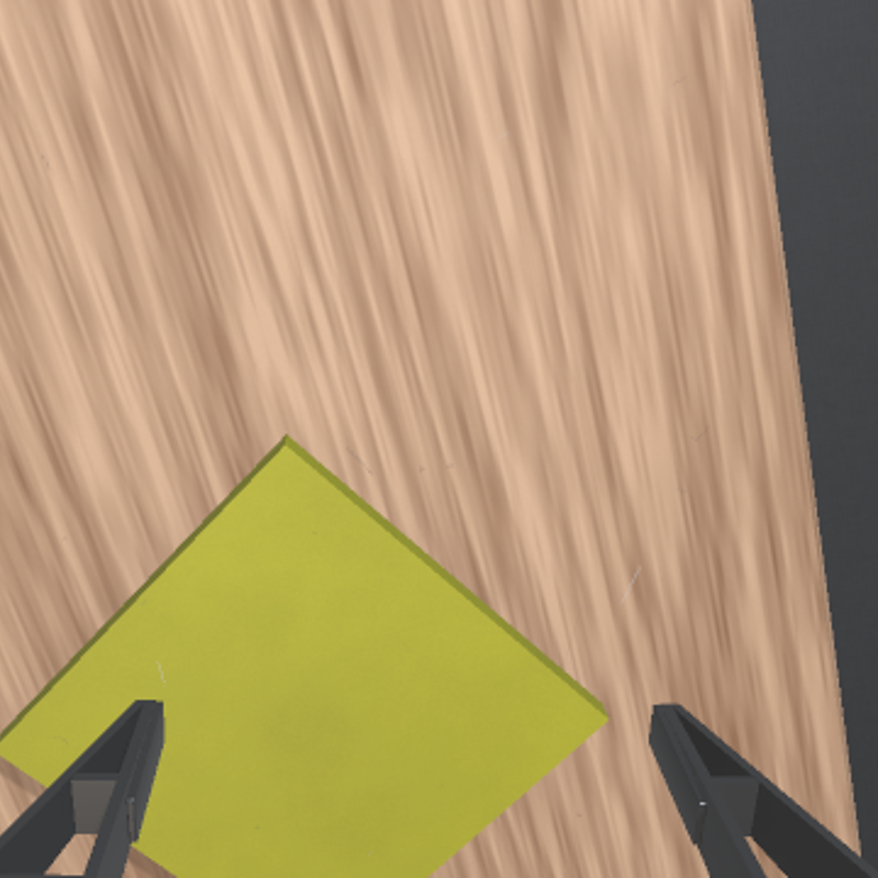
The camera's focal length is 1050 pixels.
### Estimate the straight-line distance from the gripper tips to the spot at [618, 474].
around 10.7 centimeters

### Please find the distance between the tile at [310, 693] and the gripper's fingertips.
around 9.7 centimeters

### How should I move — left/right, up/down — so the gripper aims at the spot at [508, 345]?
right: 2.7 centimeters; up: 3.4 centimeters

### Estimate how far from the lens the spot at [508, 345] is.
around 23.5 centimeters

